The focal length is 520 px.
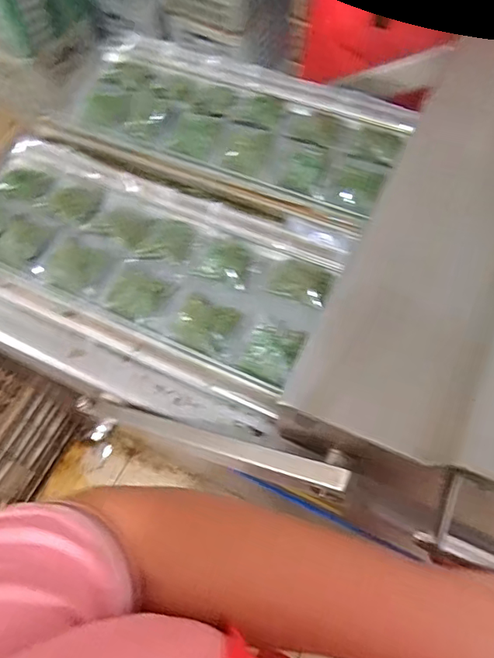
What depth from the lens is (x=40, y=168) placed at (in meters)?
0.810

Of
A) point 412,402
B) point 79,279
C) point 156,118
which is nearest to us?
point 412,402

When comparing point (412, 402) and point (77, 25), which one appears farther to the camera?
point (77, 25)

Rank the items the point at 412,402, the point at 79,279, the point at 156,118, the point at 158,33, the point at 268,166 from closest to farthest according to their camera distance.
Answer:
the point at 412,402
the point at 79,279
the point at 268,166
the point at 156,118
the point at 158,33

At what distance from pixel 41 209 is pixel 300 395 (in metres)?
0.537

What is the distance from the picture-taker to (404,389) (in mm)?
412

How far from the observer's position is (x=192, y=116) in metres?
0.832

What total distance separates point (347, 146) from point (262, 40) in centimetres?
135.4

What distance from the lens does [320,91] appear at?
86.8cm

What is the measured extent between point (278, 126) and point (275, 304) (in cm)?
32.4

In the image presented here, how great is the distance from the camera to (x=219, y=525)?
296 mm

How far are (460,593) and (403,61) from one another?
2.884 ft

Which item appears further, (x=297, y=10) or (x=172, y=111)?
(x=297, y=10)

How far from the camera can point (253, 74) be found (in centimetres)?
88.5

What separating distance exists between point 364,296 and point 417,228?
9.1 centimetres

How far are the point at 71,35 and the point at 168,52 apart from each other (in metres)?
1.330

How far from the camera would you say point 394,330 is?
0.441 meters

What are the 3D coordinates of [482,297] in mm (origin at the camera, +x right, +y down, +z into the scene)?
(198, -26, 433)

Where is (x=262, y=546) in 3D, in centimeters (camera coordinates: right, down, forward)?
(0.9, 12.5, 29.5)

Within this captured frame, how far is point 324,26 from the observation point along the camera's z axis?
113.8cm

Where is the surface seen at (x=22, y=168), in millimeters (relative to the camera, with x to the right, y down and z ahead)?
(-352, -251, 808)

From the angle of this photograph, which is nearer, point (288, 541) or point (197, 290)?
point (288, 541)

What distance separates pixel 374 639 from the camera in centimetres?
26.8
